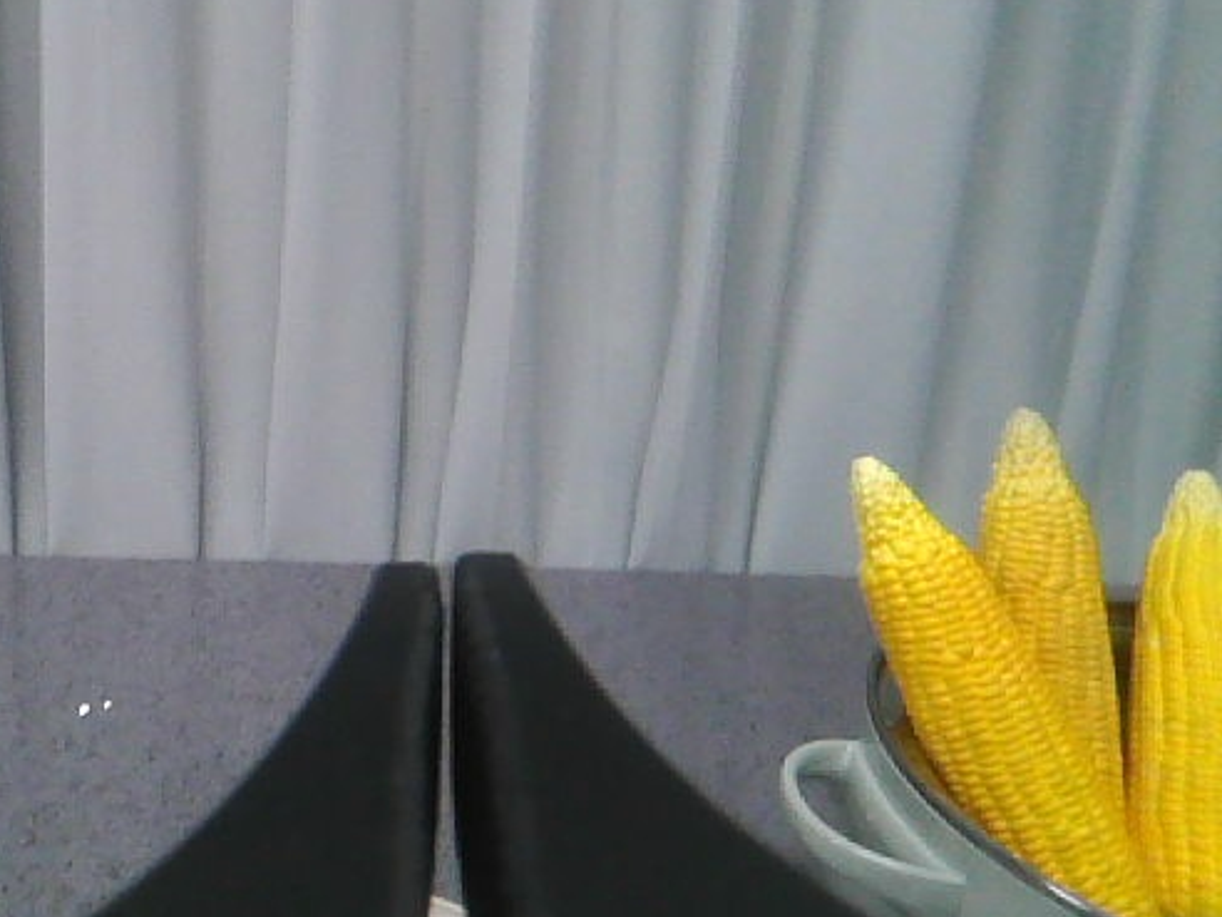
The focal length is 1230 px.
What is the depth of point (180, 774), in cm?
59.1
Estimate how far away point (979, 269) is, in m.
0.810
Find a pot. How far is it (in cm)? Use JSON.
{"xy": [907, 856], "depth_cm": 37.5}
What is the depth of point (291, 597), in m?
0.768
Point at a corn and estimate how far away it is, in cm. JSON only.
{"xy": [992, 724], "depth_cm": 40.0}
